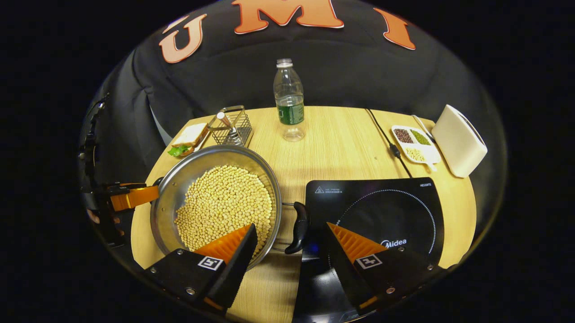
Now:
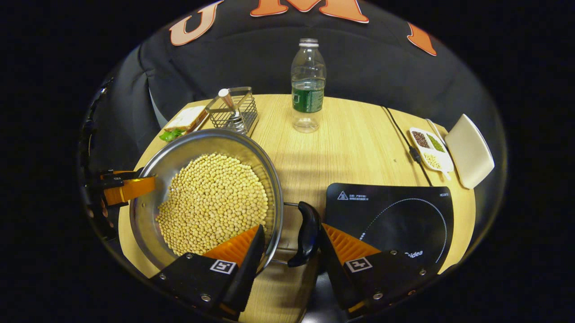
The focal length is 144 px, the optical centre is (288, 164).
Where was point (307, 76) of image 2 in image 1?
[287, 93]
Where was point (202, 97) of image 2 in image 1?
[201, 113]
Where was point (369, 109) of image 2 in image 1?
[352, 113]
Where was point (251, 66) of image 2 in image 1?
[242, 83]
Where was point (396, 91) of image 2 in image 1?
[379, 92]
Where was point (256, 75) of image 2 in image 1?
[248, 89]
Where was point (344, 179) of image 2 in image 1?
[326, 178]
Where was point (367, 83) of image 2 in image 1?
[350, 88]
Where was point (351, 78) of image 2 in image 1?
[334, 85]
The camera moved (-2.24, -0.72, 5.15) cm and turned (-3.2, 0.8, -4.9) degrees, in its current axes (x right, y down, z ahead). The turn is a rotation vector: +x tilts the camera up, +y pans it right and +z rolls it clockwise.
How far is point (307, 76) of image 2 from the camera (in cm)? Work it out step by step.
Match in image 1: (287, 93)
Lens distortion: too large to triangulate
Estimated depth ~ 18.6 cm
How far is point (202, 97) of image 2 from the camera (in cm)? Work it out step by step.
Match in image 1: (201, 113)
Lens distortion: too large to triangulate
Estimated depth ~ 56.1 cm
